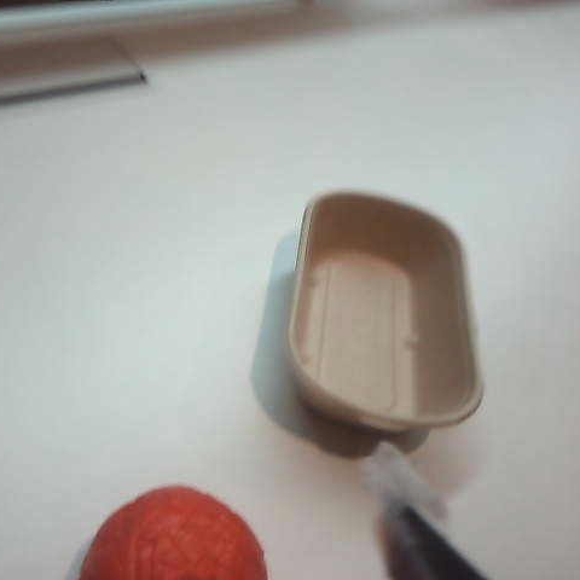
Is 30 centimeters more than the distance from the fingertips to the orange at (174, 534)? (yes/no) yes
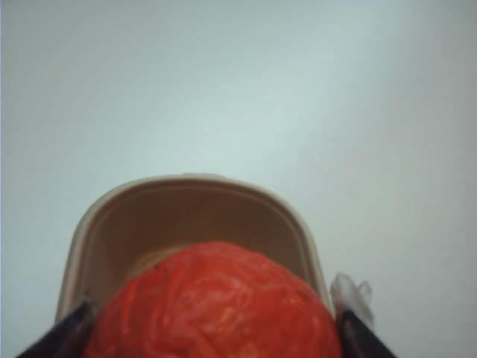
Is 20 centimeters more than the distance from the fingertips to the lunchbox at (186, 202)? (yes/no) yes
